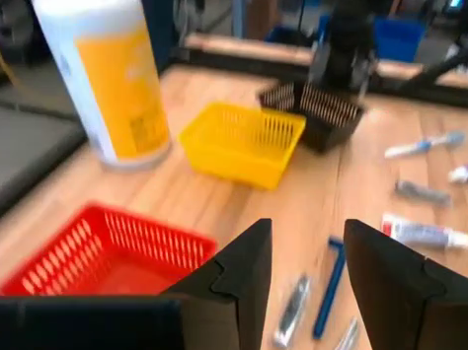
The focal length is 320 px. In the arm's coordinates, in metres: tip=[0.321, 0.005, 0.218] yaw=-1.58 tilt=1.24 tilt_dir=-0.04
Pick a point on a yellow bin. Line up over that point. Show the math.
Yellow bin: at (237, 139)
Where the gripper would land: below the picture
Gap right in the picture ≈ -0.066 m
Gap up in the picture ≈ 0.363 m
Picture right, in the arm's axes = (cos(yaw), sin(yaw)) = (cos(-1.58), sin(-1.58)) = (-0.009, -1.000)
Picture up, in the arm's axes = (-sin(yaw), cos(yaw)) = (1.000, -0.009)
Move = gap right × picture right + gap up × picture up = -0.066 × (-0.009, -1.000) + 0.363 × (1.000, -0.009) = (0.364, 0.063) m
New position = tip + move = (0.321, 0.005) + (0.364, 0.063) = (0.685, 0.068) m
Length of the move = √(0.364² + 0.063²) = 0.369 m
Lined up already (within 0.02 m)? 0.369 ≥ 0.02, so no
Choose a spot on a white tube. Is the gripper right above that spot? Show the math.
White tube: at (411, 233)
Where the gripper would land: below the picture
Gap right in the picture ≈ 0.159 m
Gap up in the picture ≈ 0.182 m
Picture right, in the arm's axes = (cos(yaw), sin(yaw)) = (cos(-1.58), sin(-1.58)) = (-0.009, -1.000)
Picture up, in the arm's axes = (-sin(yaw), cos(yaw)) = (1.000, -0.009)
Move = gap right × picture right + gap up × picture up = 0.159 × (-0.009, -1.000) + 0.182 × (1.000, -0.009) = (0.181, -0.161) m
New position = tip + move = (0.321, 0.005) + (0.181, -0.161) = (0.502, -0.156) m
Length of the move = √(0.181² + (-0.161)²) = 0.242 m
Lined up (within 0.02 m)? 0.242 ≥ 0.02, so no
